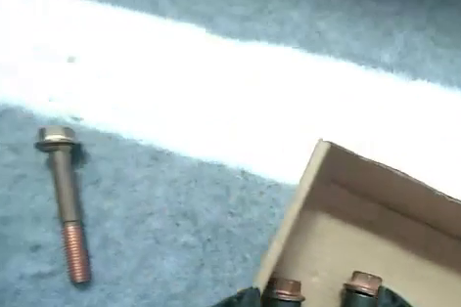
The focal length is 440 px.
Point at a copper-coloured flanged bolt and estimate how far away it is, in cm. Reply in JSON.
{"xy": [56, 140], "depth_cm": 20.2}
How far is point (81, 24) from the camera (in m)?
0.23
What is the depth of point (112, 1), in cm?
23.1
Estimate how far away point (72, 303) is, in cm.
20.9
